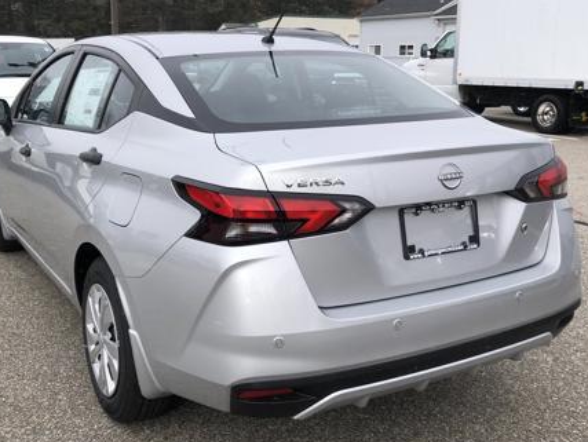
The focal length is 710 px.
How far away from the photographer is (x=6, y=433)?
2.89 m

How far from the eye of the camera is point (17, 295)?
4.45 m

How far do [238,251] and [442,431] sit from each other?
1.35m

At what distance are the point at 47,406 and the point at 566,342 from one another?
2619 mm

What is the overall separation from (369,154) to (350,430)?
4.08ft

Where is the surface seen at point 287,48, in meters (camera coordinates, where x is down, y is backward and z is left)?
(-0.83, -3.40, 0.03)

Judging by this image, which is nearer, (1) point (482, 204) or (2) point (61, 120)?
(1) point (482, 204)

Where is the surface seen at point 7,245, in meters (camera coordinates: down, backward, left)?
(0.18, -5.22, 2.12)

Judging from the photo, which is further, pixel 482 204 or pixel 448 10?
pixel 448 10

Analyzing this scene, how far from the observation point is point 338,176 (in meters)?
2.23

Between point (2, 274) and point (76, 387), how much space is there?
190 cm

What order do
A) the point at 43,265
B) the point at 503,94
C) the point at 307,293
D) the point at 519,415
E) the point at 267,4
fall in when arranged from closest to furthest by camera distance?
the point at 307,293
the point at 519,415
the point at 43,265
the point at 503,94
the point at 267,4

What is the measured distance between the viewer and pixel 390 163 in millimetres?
2317

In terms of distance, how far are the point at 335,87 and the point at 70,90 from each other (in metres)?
1.39

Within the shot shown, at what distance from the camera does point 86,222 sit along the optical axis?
2905 millimetres

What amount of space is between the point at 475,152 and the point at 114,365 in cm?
162

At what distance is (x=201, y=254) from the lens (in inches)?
87.7

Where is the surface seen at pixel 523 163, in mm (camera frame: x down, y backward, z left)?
(-214, -2640, -847)

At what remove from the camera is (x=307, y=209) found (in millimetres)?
2178

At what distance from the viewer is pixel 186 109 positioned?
2.64 meters

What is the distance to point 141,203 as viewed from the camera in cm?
252

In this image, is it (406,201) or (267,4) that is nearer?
(406,201)

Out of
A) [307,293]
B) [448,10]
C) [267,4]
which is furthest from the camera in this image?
[267,4]
